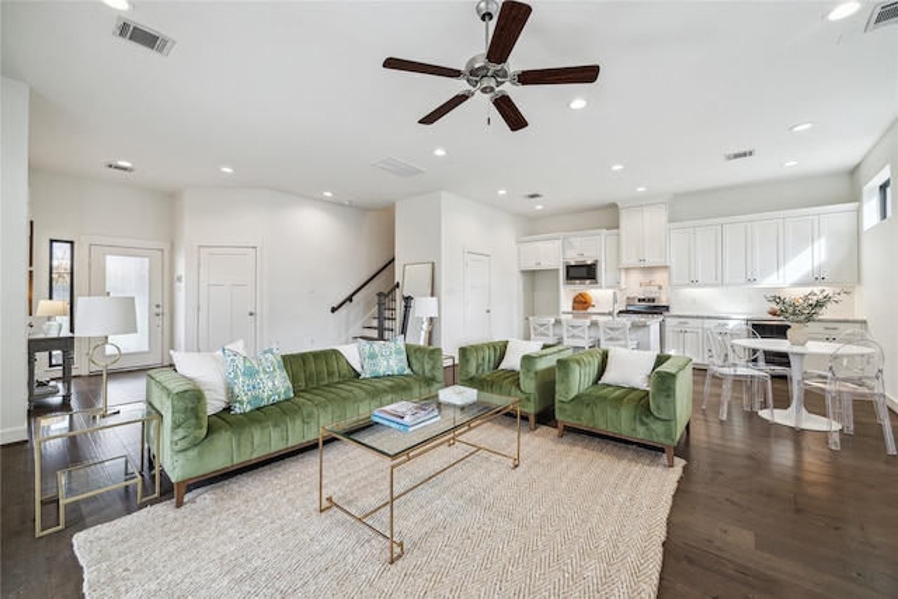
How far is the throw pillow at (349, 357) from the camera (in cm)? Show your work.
Edges: (337, 345), (361, 373)
Actual size: about 35.6 cm
Size in pixels = sqrt((361 - 337)^2 + (373 - 345)^2) = 37 px
Focal length: about 370 px
Depth = focal length * actual size / size in pixels = 370 * 35.6 / 37 = 356.0 cm
